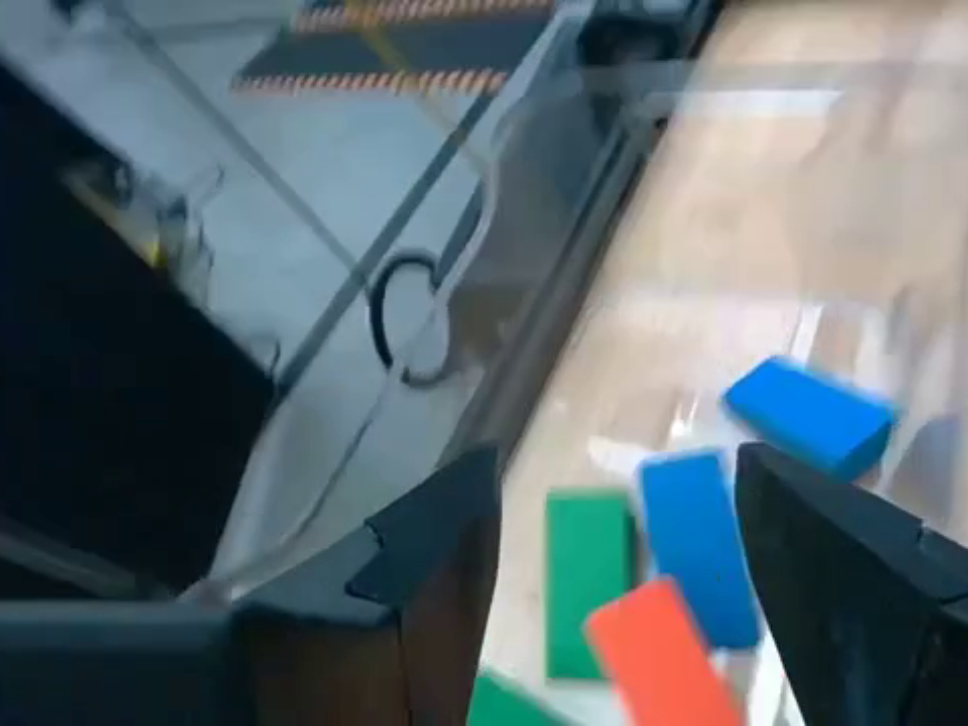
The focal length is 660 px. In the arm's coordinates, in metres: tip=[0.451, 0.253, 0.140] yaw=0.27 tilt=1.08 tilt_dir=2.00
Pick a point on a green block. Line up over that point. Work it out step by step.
Green block: pixel (587, 513)
Where the gripper would land: (698, 664)
Gap right in the image ~ -0.032 m
Gap up in the image ~ 0.056 m
Image right, in the arm's axes = (cos(yaw), sin(yaw)) = (cos(0.27), sin(0.27)) = (0.964, 0.267)
Image up, in the arm's axes = (-sin(yaw), cos(yaw)) = (-0.267, 0.964)
Move = gap right * image right + gap up * image up = -0.032 * (0.964, 0.267) + 0.056 * (-0.267, 0.964) = (-0.046, 0.045) m
Target = tip + move = (0.451, 0.253) + (-0.046, 0.045) = (0.405, 0.298) m
Length of the move = sqrt((-0.046)**2 + 0.045**2) = 0.064 m
Lined up before the move (within 0.02 m)? 0.064 >= 0.02, so no
